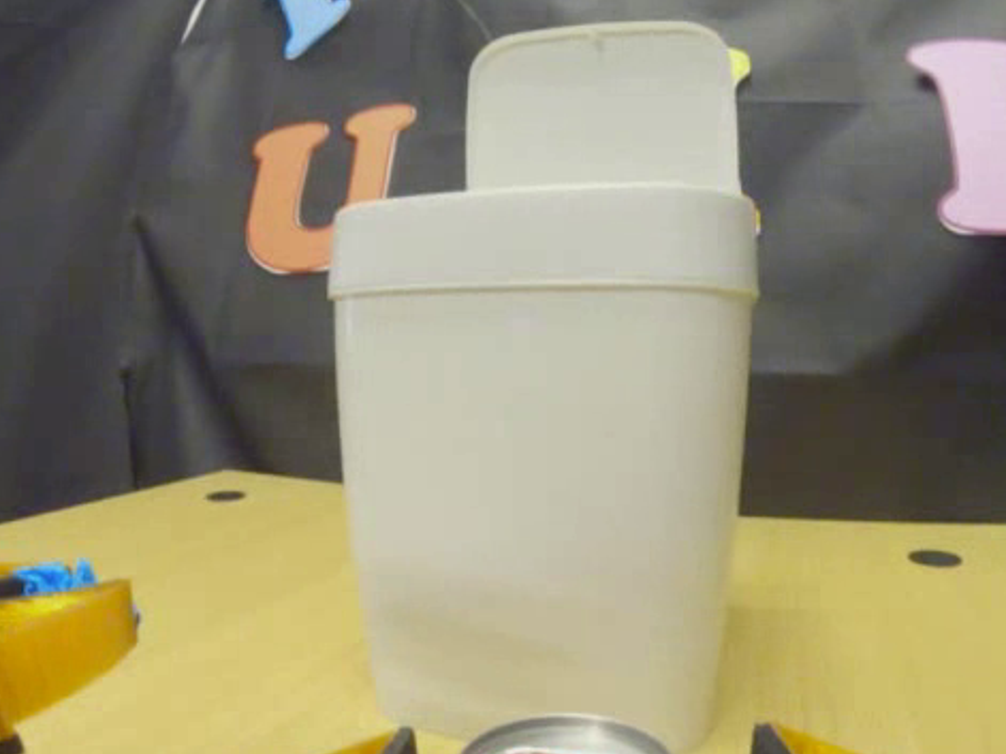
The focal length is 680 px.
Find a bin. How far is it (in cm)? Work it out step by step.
Location: (539, 485)
Edges: (336, 388), (746, 388)
Size in the image = 746 − 336 = 410 px
Real size ≈ 18.5 cm
Depth = focal length × real size ÷ size in the image = 680 × 18.5 ÷ 410 = 30.7 cm
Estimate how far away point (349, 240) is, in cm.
28.5
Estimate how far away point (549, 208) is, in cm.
26.4
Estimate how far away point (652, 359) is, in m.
0.27
